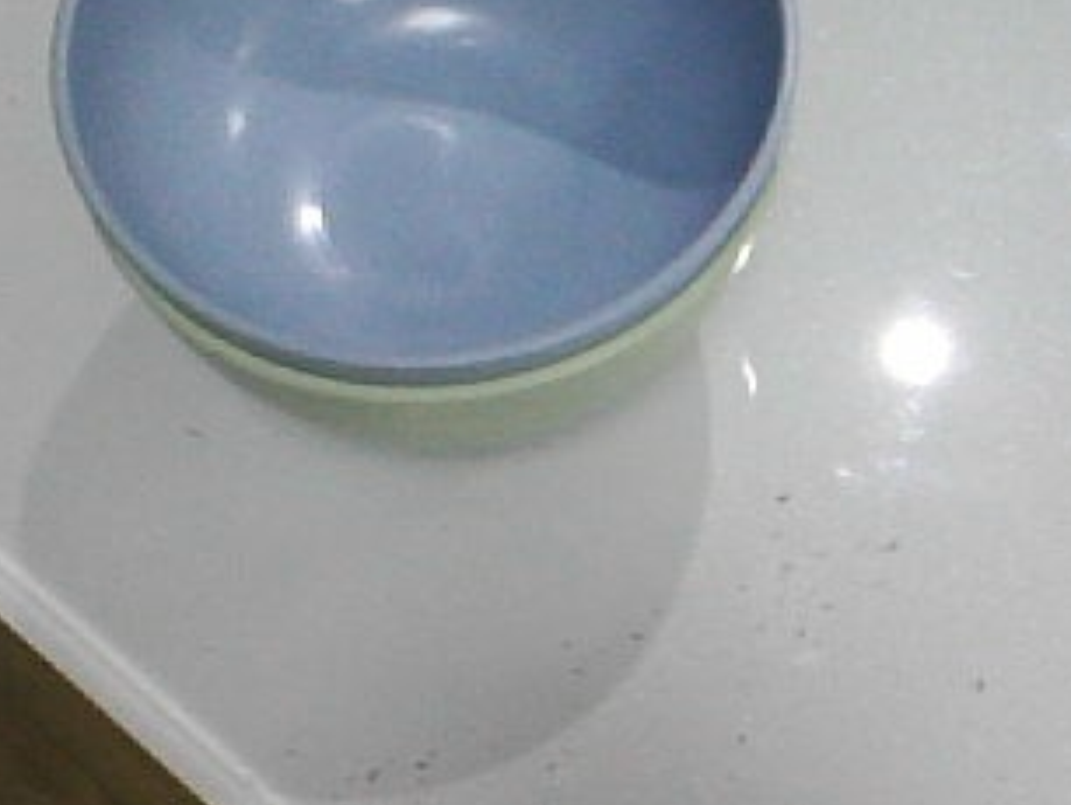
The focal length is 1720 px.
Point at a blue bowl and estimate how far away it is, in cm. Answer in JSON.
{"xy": [425, 43], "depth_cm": 36.8}
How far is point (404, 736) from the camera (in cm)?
32.5
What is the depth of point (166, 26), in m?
0.335
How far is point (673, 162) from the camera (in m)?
0.346
